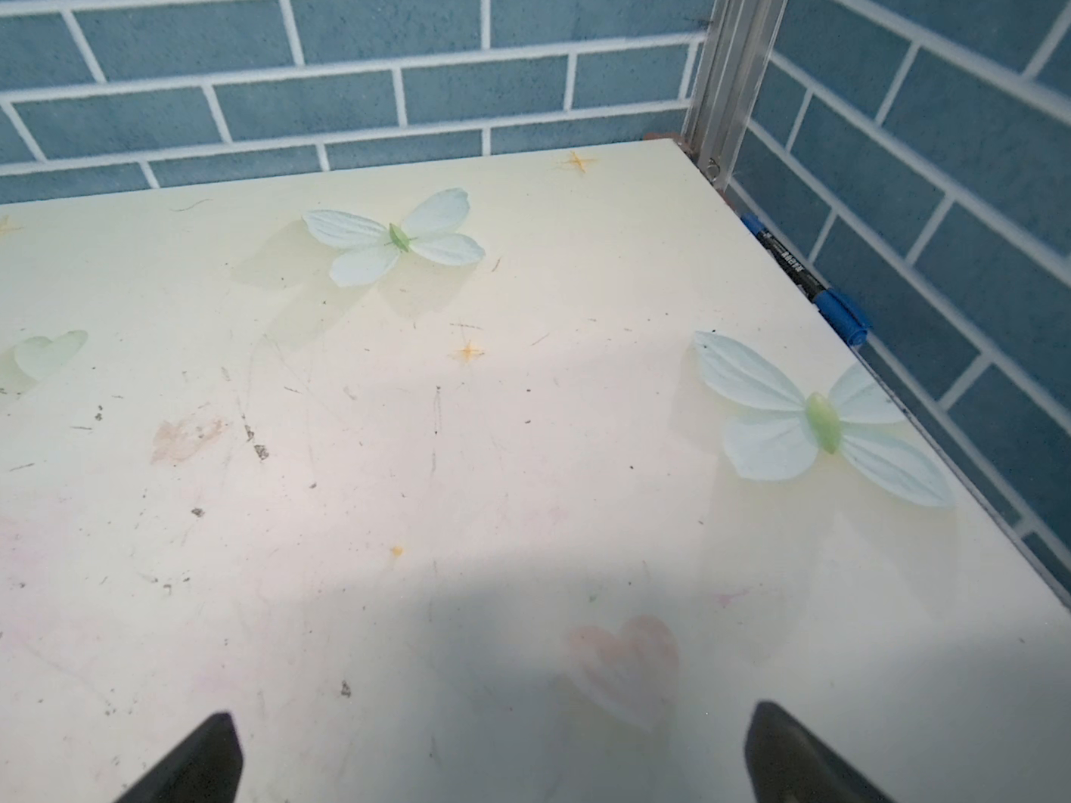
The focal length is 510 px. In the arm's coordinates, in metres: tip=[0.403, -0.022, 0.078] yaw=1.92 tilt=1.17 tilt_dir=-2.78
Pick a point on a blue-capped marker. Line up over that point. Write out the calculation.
Blue-capped marker: pixel (805, 280)
Where the gripper would land: (487, 788)
Gap right in the picture ≈ 0.191 m
Gap up in the picture ≈ 0.245 m
Picture right, in the arm's axes = (cos(yaw), sin(yaw)) = (cos(1.92), sin(1.92)) = (-0.342, 0.940)
Picture up, in the arm's axes = (-sin(yaw), cos(yaw)) = (-0.940, -0.342)
Move = gap right × picture right + gap up × picture up = 0.191 × (-0.342, 0.940) + 0.245 × (-0.940, -0.342) = (-0.296, 0.096) m
Target = tip + move = (0.403, -0.022) + (-0.296, 0.096) = (0.107, 0.074) m
Length of the move = √((-0.296)² + 0.096²) = 0.311 m
Already lined up (within 0.02 m)? 0.311 ≥ 0.02, so no
